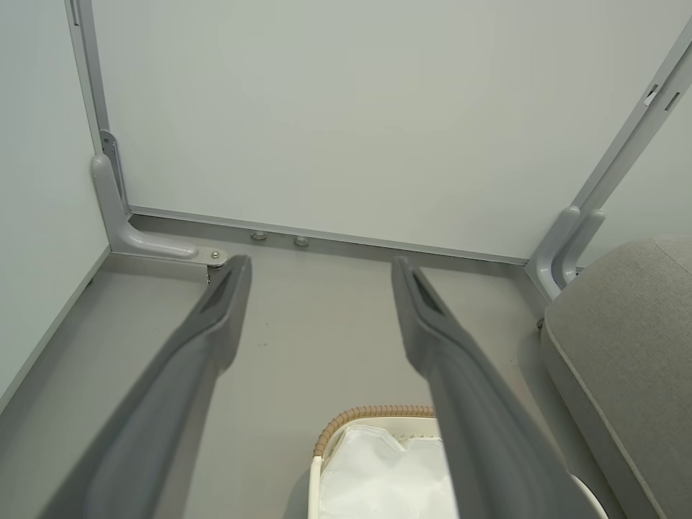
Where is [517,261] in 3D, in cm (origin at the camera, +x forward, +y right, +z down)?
(85.7, 39.7, 0.3)

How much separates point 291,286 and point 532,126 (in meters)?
0.53

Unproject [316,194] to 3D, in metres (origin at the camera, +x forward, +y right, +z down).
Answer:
(0.685, -0.056, -0.128)

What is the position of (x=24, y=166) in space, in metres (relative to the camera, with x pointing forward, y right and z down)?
(0.337, -0.345, -0.100)

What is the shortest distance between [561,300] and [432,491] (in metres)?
0.38

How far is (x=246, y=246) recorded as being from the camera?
76.9cm

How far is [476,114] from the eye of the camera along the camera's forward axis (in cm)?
62.2

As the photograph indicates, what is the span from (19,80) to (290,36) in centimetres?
35.3

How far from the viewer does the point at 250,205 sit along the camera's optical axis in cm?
68.5

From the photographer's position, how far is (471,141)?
2.146 feet

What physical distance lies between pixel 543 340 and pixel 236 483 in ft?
1.81

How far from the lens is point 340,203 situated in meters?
0.71

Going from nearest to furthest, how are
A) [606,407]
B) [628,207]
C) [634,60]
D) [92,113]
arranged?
[92,113]
[606,407]
[634,60]
[628,207]

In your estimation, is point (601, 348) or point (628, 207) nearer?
point (601, 348)

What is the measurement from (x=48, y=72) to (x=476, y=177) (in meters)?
0.69

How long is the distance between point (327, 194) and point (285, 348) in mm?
301

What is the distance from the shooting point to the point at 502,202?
0.75 metres

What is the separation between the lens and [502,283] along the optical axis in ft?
2.88

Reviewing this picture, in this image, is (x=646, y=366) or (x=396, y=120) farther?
(x=396, y=120)

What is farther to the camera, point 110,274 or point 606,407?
point 110,274

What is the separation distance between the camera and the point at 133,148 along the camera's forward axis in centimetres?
58.2

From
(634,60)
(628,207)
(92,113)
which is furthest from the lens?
(628,207)

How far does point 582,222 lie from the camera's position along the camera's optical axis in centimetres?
79.3
